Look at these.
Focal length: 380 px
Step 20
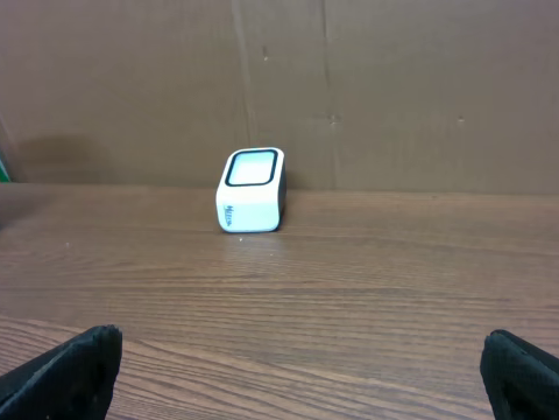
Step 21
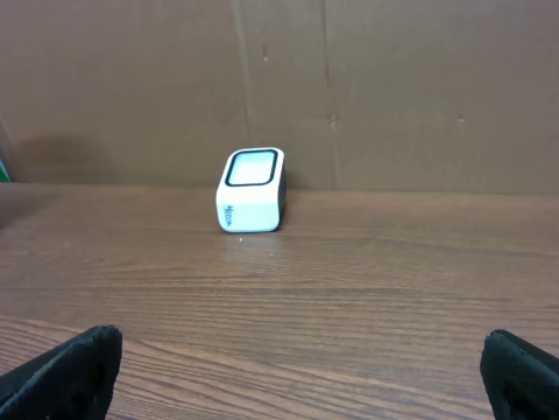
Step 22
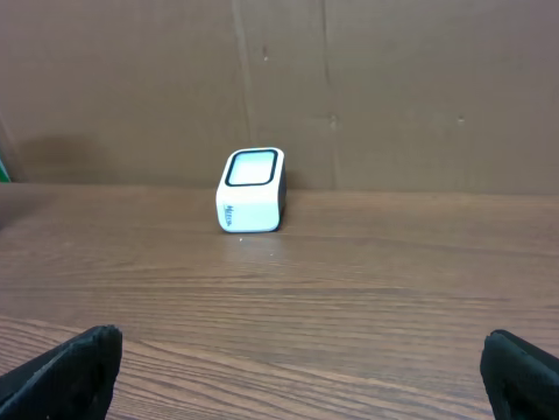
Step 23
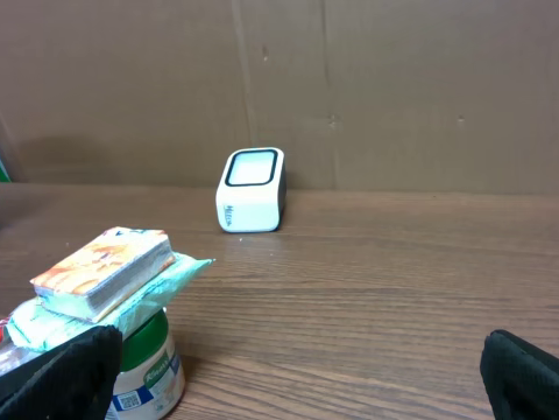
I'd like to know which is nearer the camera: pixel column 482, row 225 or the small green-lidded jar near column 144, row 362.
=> the small green-lidded jar near column 144, row 362
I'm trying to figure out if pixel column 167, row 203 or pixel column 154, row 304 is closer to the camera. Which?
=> pixel column 154, row 304
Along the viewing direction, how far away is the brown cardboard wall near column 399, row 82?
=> 54.0 centimeters
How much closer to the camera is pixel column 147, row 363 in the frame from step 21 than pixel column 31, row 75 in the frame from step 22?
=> 46.5 centimeters
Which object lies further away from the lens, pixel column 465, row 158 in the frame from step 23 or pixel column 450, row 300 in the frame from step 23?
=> pixel column 465, row 158 in the frame from step 23
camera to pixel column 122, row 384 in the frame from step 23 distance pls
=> 26.3 centimeters
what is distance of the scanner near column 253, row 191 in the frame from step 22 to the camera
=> 52.8 centimeters
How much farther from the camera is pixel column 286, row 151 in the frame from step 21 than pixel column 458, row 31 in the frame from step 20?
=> 17.0 centimeters
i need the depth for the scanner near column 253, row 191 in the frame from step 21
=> 52.8 centimeters
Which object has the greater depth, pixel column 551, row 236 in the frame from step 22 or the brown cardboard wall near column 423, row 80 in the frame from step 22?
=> the brown cardboard wall near column 423, row 80 in the frame from step 22
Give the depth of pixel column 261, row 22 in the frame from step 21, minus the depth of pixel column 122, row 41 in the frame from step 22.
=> -10.9 centimeters
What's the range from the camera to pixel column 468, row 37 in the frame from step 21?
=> 48.4 centimeters
